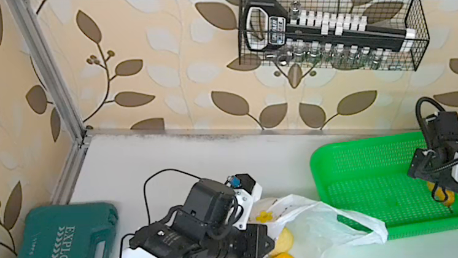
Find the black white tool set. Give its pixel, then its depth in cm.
(270, 24), 85.5 cm
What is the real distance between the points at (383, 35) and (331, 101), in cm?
37.0
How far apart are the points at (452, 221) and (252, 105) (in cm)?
57.3
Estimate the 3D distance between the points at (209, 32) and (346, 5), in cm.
31.3
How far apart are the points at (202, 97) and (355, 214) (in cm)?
55.5
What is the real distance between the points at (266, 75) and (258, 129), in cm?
18.4
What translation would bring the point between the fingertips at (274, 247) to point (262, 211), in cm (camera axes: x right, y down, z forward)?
-2.2, -5.8, 7.5
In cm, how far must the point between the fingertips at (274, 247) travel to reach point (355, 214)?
16.7
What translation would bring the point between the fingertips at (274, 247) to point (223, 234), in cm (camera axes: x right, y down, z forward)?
-7.7, -4.1, -15.5
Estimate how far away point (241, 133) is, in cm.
124.6
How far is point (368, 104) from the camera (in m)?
1.206
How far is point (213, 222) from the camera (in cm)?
63.9
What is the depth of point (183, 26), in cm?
103.3
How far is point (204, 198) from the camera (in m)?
0.621
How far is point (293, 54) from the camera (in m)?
0.907
